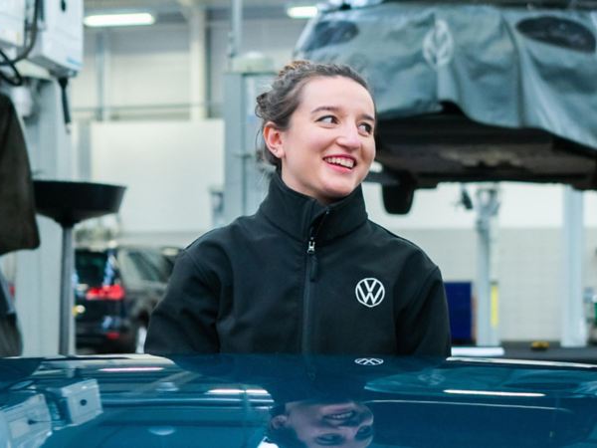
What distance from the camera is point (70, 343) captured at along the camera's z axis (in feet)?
16.7

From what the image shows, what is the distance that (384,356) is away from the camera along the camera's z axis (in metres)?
1.56

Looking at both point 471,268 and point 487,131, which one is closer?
point 487,131

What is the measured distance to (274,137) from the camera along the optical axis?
2.12 meters

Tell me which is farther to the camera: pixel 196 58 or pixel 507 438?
pixel 196 58

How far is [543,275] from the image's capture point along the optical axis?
19.4 metres

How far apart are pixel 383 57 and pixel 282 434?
4.25 metres

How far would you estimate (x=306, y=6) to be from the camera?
67.0 feet

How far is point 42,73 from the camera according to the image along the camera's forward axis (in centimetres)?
576

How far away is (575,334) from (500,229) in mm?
8161

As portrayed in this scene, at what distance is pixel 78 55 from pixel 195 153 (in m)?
15.8

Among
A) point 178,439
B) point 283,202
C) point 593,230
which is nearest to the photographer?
point 178,439

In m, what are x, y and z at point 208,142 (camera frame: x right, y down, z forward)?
(-1.64, -1.48, 20.57)

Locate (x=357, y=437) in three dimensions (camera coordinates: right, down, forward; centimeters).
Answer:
(6, 20, 107)

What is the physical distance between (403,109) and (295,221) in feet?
10.7

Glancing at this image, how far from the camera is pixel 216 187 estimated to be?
14.4m

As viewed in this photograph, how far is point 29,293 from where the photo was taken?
6057 mm

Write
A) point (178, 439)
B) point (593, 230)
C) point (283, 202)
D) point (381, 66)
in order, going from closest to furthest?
point (178, 439), point (283, 202), point (381, 66), point (593, 230)

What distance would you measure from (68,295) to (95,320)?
319 inches

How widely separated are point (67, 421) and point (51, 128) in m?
4.82

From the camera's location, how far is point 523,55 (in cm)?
515

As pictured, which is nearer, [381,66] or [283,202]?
[283,202]

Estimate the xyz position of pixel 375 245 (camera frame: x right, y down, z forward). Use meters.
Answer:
(0.13, 0.04, 1.94)
